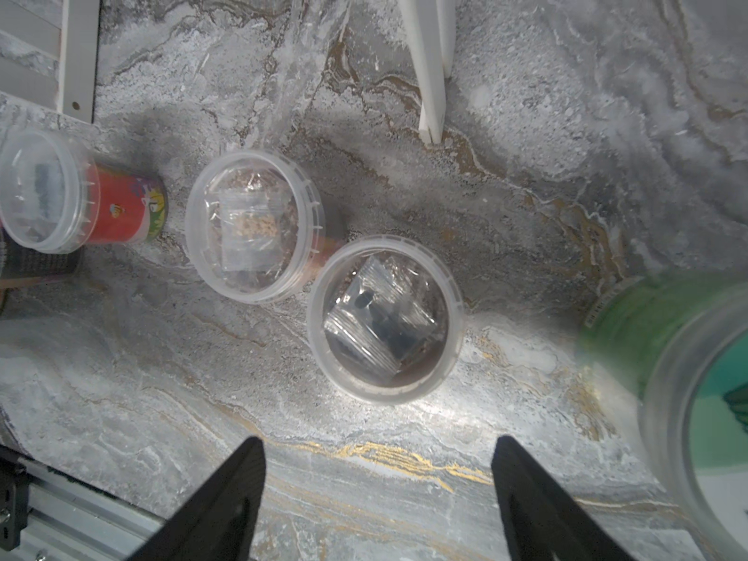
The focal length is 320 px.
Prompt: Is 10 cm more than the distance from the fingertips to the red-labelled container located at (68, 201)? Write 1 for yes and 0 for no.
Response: 0

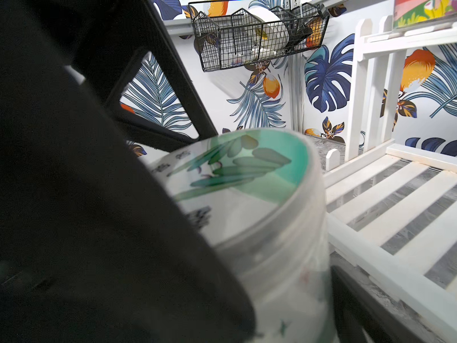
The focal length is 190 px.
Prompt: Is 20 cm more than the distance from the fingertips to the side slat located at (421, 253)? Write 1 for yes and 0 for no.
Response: 1

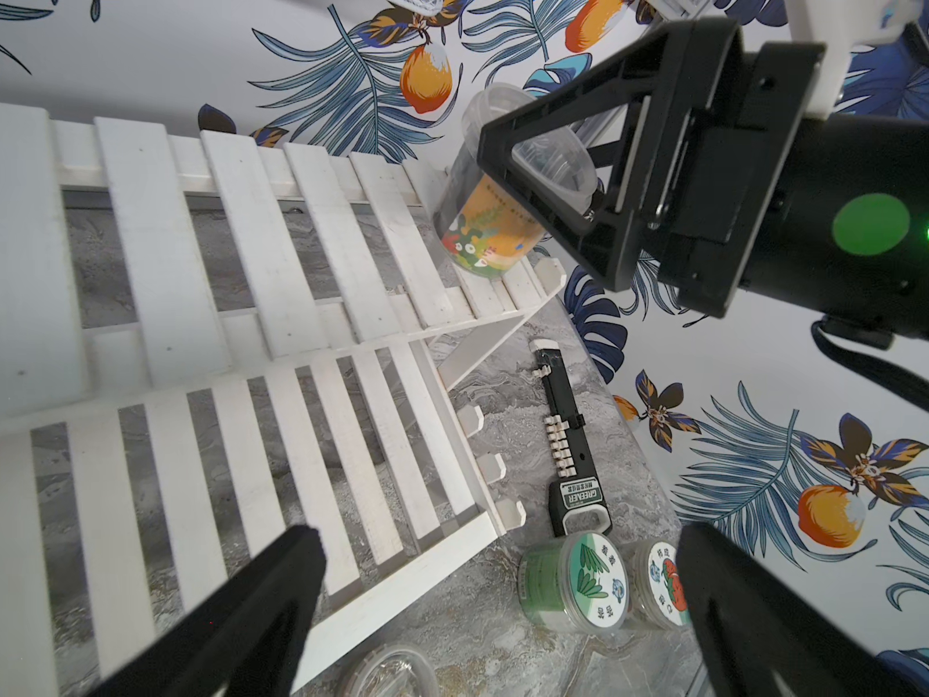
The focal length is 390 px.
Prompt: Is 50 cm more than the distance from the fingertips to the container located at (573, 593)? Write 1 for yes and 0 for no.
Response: 1

